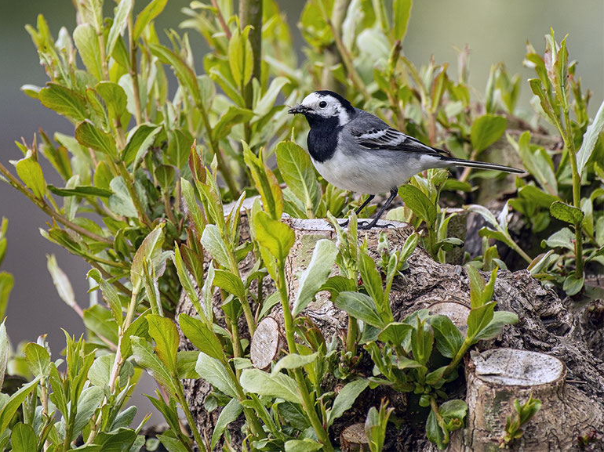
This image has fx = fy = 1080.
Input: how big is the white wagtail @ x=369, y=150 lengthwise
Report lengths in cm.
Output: roughly 17 centimeters
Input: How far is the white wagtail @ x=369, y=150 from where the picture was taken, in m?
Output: roughly 0.77 meters
